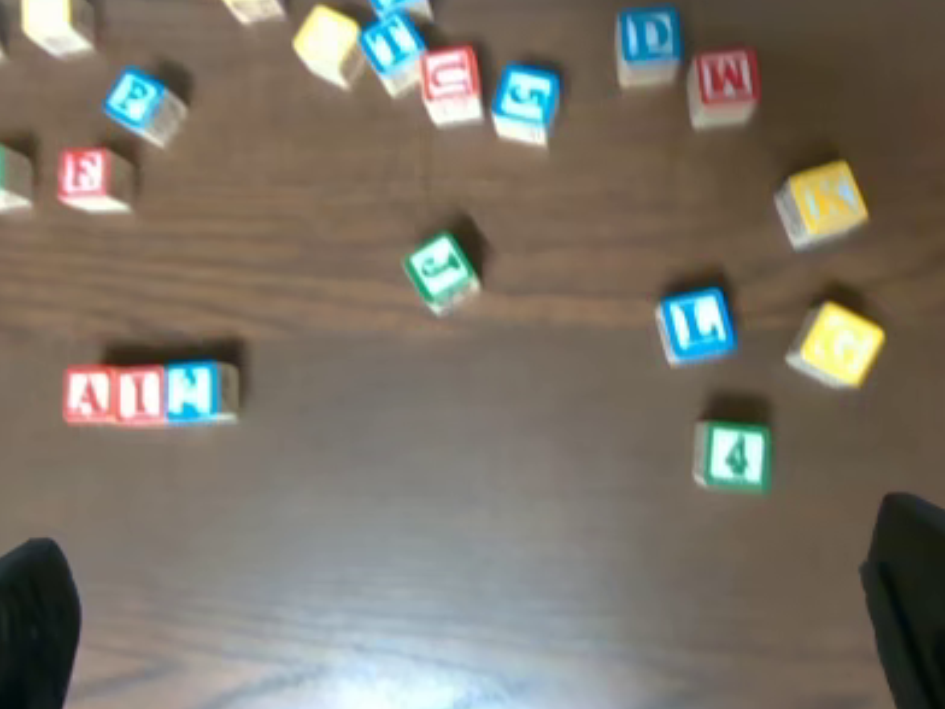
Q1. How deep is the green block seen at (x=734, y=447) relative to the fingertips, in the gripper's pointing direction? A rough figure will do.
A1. Approximately 24 cm.

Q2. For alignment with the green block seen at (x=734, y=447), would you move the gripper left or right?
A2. Right, I think.

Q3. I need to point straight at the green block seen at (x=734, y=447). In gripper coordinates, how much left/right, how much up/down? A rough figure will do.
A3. It's 14 cm right and 15 cm down.

